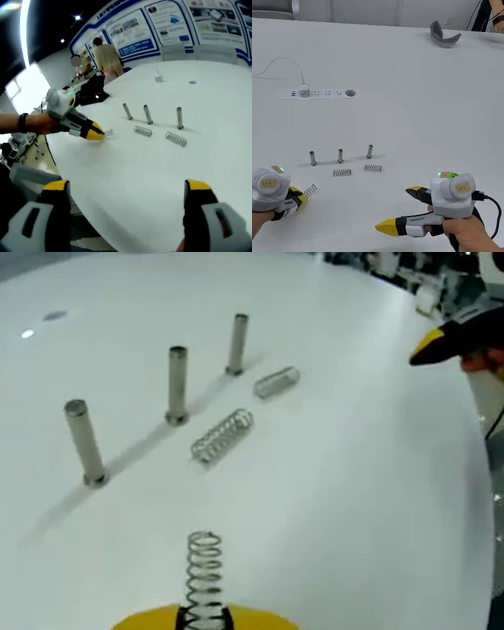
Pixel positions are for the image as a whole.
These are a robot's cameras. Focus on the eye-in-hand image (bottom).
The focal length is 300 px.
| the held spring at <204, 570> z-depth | 14 centimeters |
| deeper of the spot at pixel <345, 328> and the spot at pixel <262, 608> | The spot at pixel <345, 328> |
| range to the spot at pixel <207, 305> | 41 centimeters |
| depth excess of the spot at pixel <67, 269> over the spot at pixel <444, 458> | 35 centimeters |
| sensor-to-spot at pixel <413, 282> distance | 434 centimeters |
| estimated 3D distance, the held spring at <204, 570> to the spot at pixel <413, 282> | 607 centimeters |
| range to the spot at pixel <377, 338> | 47 centimeters |
